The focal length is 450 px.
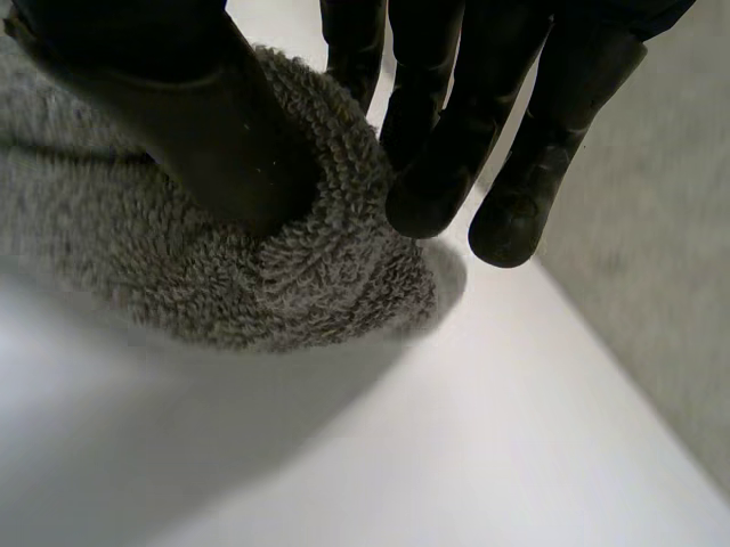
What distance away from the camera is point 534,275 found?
52.8 cm

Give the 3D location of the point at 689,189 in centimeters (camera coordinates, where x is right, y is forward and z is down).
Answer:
(37.4, 50.7, -9.1)

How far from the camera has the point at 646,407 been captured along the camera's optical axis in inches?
19.59

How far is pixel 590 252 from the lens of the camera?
0.58 metres

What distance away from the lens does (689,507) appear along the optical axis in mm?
409

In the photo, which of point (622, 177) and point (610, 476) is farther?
point (622, 177)

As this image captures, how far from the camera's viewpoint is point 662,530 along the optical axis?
351mm

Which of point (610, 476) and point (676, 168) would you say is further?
point (676, 168)

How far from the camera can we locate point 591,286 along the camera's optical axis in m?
0.58

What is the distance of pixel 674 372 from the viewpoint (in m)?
0.54

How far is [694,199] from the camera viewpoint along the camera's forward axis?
1.657ft

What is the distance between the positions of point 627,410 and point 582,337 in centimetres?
8.6

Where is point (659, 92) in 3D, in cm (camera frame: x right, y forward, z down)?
(34.4, 51.2, -20.4)

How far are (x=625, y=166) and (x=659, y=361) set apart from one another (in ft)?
0.80

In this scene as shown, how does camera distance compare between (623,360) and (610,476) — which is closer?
(610,476)

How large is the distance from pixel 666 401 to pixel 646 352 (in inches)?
2.47

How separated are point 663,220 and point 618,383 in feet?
0.66

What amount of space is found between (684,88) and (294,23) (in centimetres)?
45.7

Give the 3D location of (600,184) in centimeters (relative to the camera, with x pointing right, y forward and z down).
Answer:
(30.1, 56.1, -10.8)

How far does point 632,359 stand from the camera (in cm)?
56.3

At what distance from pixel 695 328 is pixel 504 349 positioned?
12.07 inches
